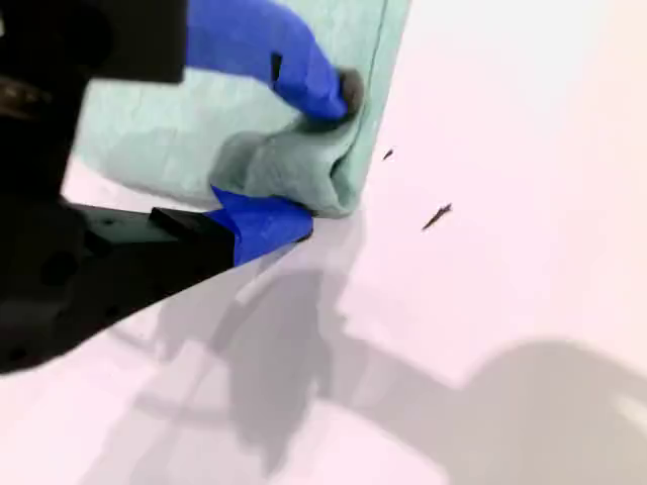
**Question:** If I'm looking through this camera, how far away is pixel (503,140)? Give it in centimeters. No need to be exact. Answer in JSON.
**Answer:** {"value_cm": 10}

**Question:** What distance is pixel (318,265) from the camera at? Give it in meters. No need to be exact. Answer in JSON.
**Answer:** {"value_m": 0.12}

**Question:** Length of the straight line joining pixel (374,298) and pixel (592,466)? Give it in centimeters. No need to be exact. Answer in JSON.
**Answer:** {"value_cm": 6}

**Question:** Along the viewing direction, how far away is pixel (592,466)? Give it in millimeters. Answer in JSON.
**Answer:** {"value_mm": 84}

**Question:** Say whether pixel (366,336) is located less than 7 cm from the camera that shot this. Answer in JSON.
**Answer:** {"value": false}

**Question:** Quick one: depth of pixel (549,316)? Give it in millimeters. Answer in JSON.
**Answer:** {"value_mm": 93}

